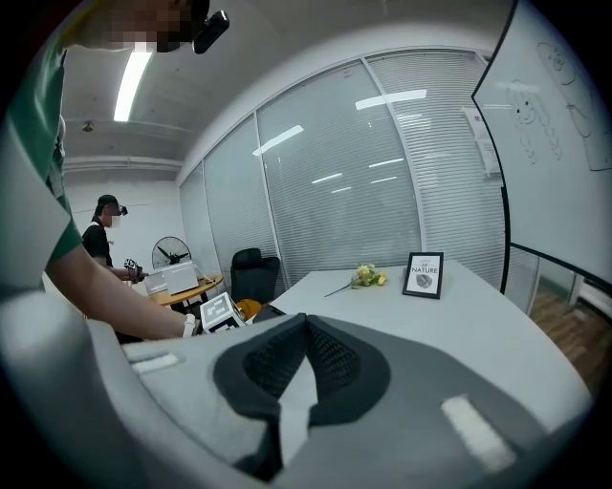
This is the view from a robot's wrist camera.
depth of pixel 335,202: 99.4 cm
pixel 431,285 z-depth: 45.7 cm
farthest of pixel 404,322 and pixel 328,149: Pixel 328,149
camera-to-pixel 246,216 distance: 140.3 cm
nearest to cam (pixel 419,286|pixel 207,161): Pixel 419,286
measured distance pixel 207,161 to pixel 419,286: 250.2 cm
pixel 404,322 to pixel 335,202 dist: 82.8 cm
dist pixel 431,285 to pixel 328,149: 103.7 cm
